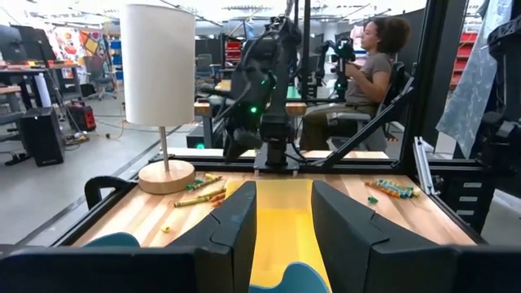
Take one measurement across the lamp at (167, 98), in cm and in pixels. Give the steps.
Actual size ~ 14.2 cm
Endpoints: (125, 98), (192, 98)
Size in pixels = 192 - 125 = 67 px
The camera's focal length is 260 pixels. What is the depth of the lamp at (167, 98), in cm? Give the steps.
Depth = focal length * actual size / size in pixels = 260 * 14.2 / 67 = 55.1 cm
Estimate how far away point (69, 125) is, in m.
4.011
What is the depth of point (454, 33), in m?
2.631
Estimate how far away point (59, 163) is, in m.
3.125
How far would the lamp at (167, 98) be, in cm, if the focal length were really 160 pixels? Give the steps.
Depth = focal length * actual size / size in pixels = 160 * 14.2 / 67 = 33.9 cm
